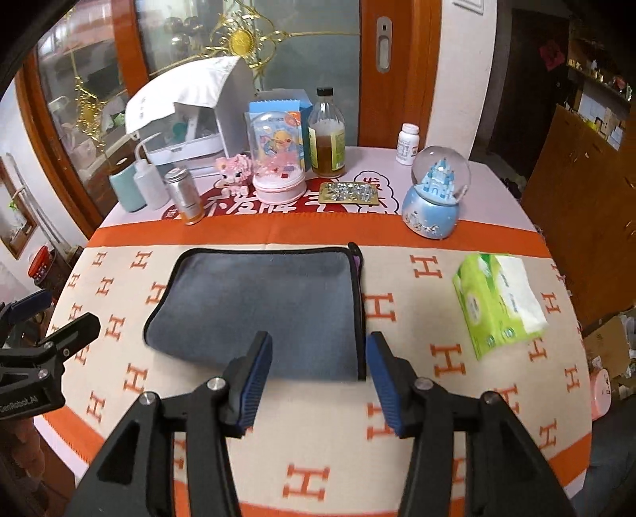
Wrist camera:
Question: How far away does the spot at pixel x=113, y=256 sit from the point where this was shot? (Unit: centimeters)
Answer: The spot at pixel x=113, y=256 sits about 40.3 centimeters away.

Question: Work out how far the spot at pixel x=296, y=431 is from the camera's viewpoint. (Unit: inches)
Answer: About 9.0 inches from the camera.

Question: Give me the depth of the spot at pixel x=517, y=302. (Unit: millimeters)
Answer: 233 millimeters from the camera.

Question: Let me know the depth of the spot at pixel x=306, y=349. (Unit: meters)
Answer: Roughly 0.267 meters.

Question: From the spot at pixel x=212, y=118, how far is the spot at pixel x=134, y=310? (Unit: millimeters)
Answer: About 426 millimeters.

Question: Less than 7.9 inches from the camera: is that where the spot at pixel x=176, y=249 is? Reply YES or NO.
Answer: NO

